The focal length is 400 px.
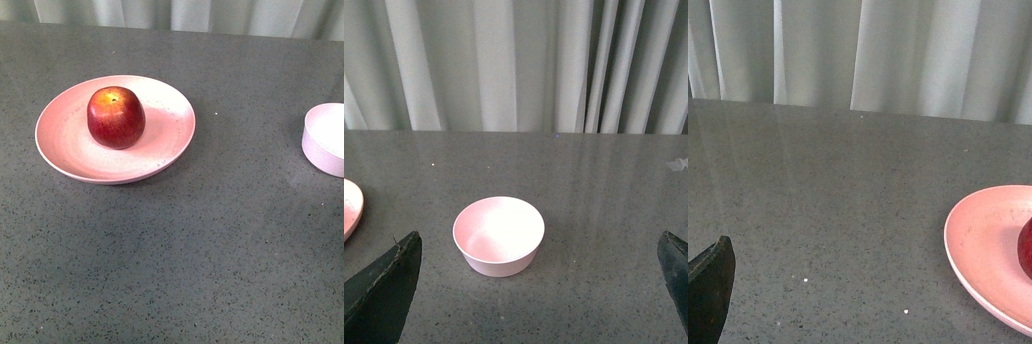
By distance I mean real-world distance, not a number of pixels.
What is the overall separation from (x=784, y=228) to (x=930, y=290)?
0.183 metres

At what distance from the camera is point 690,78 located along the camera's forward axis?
77.7 cm

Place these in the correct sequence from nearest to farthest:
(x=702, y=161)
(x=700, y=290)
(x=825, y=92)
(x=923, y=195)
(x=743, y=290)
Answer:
(x=700, y=290), (x=743, y=290), (x=923, y=195), (x=702, y=161), (x=825, y=92)

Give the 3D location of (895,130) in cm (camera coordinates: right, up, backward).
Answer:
(6.2, 7.3, -70.3)

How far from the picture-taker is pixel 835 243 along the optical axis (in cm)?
45.0

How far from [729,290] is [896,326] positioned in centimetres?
28.9

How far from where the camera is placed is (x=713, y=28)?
687 millimetres

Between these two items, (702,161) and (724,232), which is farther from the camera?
(702,161)

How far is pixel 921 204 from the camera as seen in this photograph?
0.516m

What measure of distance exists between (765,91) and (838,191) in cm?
35.8

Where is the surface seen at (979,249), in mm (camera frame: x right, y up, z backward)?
(131, -85, -440)

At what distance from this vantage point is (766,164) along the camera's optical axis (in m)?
0.596

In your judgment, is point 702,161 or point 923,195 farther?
point 702,161

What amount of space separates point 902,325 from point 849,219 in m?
0.159

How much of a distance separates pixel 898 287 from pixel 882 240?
7.0 cm

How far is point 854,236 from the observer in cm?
46.1

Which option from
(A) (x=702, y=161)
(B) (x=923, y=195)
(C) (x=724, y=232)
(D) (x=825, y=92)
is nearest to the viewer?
(C) (x=724, y=232)

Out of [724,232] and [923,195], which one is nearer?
[724,232]

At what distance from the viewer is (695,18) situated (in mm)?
692

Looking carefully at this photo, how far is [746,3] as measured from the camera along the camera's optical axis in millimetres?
679

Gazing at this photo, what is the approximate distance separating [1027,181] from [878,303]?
30.6cm

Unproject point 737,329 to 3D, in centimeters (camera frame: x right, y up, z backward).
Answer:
(-10.9, -14.0, -35.2)

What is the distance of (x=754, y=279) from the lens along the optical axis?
402 millimetres
